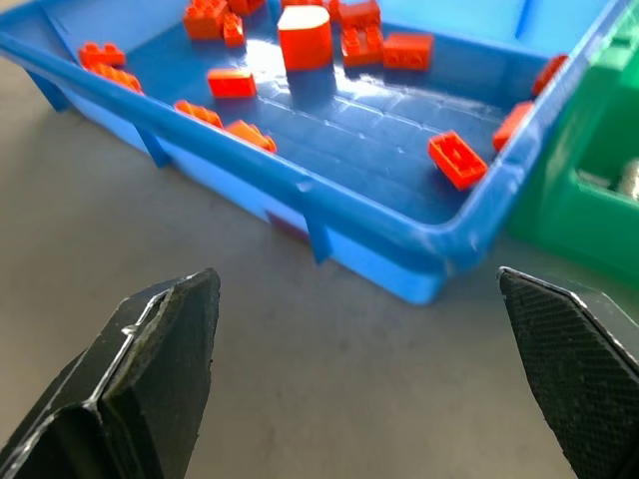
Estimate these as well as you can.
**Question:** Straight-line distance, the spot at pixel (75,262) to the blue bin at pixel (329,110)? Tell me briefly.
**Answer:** Just about 187mm.

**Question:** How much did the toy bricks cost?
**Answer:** The photo can't tell me that.

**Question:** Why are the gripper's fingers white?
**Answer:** They aren't white; they're black.

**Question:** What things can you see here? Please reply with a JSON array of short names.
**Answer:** ["blue bin", "red-orange toy bricks", "green bin", "grey surface", "black gripper fingers"]

